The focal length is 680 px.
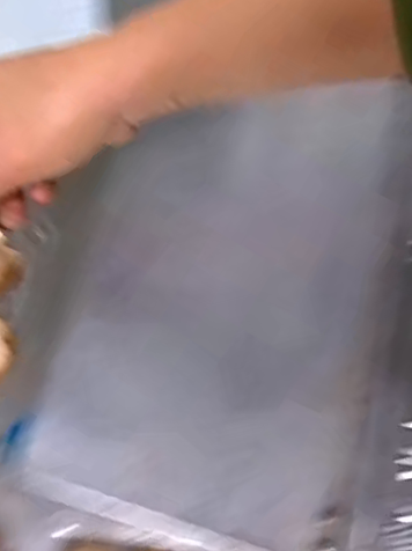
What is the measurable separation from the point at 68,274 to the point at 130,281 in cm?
3.7

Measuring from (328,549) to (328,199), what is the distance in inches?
7.88

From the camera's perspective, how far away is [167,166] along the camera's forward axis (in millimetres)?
408

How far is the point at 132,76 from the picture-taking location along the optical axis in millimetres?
293

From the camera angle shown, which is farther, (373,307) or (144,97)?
(373,307)

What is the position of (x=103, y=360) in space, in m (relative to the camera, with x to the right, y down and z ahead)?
(-0.061, 0.049, 0.395)

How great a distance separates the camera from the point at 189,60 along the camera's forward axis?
1.000 ft

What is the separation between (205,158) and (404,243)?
0.434ft

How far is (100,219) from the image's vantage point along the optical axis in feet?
1.310

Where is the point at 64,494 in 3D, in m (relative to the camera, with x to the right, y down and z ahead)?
(-0.079, 0.121, 0.374)

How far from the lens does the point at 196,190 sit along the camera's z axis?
414mm

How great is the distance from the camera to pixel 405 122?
45.8 cm

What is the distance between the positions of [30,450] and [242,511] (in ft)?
0.390

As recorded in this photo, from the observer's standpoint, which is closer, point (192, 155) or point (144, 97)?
point (144, 97)

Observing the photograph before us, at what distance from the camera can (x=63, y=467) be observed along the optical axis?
1.212 ft

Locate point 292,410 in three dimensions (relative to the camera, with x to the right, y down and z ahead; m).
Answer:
(0.047, 0.075, 0.393)

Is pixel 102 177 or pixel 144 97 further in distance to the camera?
pixel 102 177

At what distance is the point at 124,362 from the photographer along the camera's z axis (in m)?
0.397

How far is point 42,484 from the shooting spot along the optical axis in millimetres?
370

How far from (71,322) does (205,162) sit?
12.7 centimetres

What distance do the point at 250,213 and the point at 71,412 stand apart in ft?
0.524
